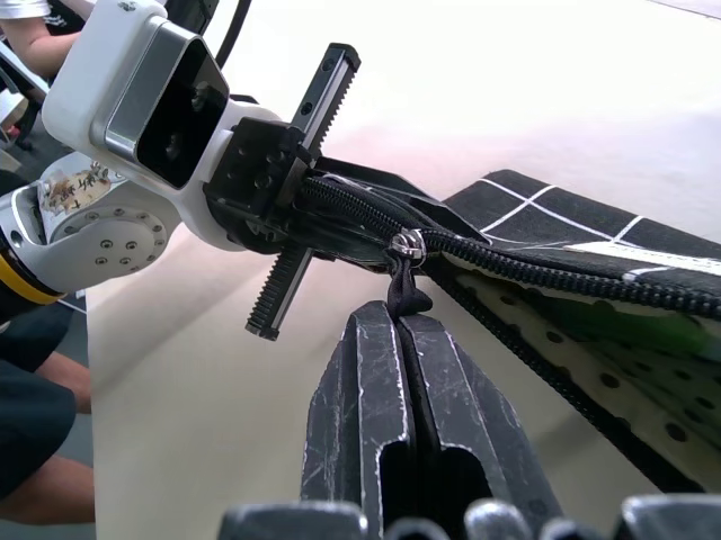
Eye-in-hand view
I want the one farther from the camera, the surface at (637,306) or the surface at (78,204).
The surface at (78,204).

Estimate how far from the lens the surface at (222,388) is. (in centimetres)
22 centimeters.

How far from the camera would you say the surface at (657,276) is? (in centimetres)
9 centimeters.

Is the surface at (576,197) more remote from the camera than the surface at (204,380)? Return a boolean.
False

